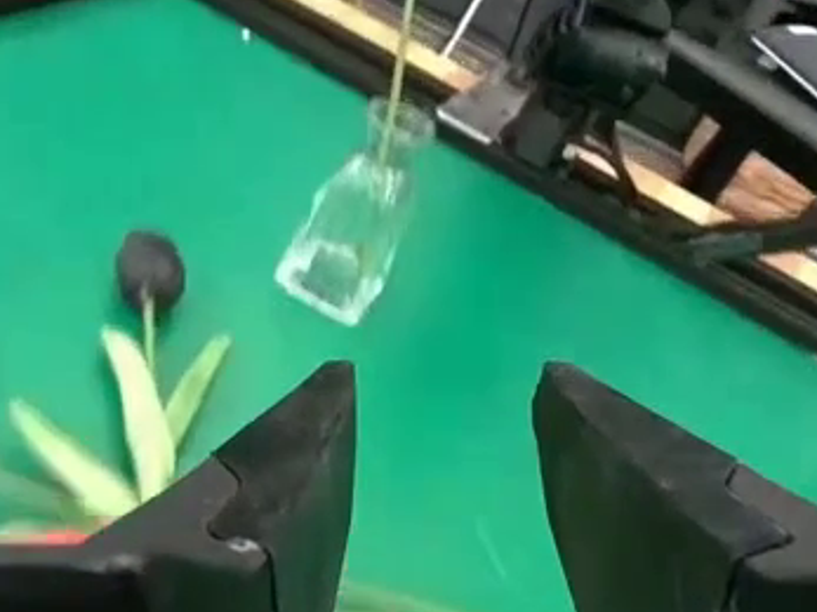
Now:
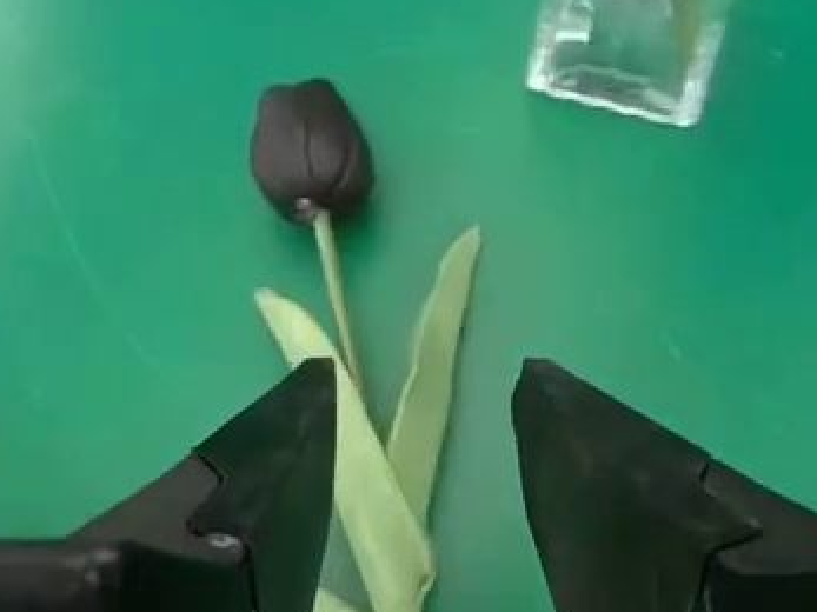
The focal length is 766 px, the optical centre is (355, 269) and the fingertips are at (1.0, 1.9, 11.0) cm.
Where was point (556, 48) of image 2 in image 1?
[294, 264]
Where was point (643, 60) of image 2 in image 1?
[336, 282]
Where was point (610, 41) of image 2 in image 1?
[320, 268]
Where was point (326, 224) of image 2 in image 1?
[151, 306]
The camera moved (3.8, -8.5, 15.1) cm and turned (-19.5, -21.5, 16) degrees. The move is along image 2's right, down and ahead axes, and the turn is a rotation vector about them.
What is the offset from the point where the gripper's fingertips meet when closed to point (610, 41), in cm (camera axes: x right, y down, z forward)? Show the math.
In image 1: (320, 268)
Lens distortion: small
Without the rotation = (320, 268) rotated by (19.5, 21.5, -16) degrees = (584, -44)
Shift in y = -44 - 41 = -85 px
Pixels from centre = -44 - 269 = -313 px
Depth = (focal length * move down - pixels from centre * move ahead) / shift = (766 * (-8.5) - (-313) * 15.1) / (-85) = (-6511 - (-4726.3)) / (-85) = -1784.7 / (-85) = 21.0 cm
Right of the camera = (x - centre x) * depth / focal length = (610 - 355) * 21.0 / 766 = 7.0 cm
Down from the camera = (y - centre y) * depth / focal length = (41 - 269) * 21.0 / 766 = -6.3 cm
Offset = (right, down, depth) - fingertips = (7.0, -6.3, 21.0) - (1.0, 1.9, 11.0) = (6.0, -8.2, 10.0) cm
If I closed now, would that point be between the fingertips? no
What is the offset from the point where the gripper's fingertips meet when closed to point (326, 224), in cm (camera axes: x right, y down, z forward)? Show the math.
In image 1: (151, 306)
Lens distortion: small
Without the rotation = (151, 306) rotated by (19.5, 21.5, -16) degrees = (421, 57)
Shift in y = 57 - 224 = -167 px
Pixels from centre = 57 - 269 = -212 px
Depth = (focal length * move down - pixels from centre * move ahead) / shift = (766 * (-8.5) - (-212) * 15.1) / (-167) = (-6511 - (-3201.2)) / (-167) = -3309.8 / (-167) = 19.8 cm
Right of the camera = (x - centre x) * depth / focal length = (326 - 355) * 19.8 / 766 = -0.7 cm
Down from the camera = (y - centre y) * depth / focal length = (224 - 269) * 19.8 / 766 = -1.2 cm
Offset = (right, down, depth) - fingertips = (-0.7, -1.2, 19.8) - (1.0, 1.9, 11.0) = (-1.7, -3.1, 8.8) cm
If I closed now, would that point be between the fingertips? no
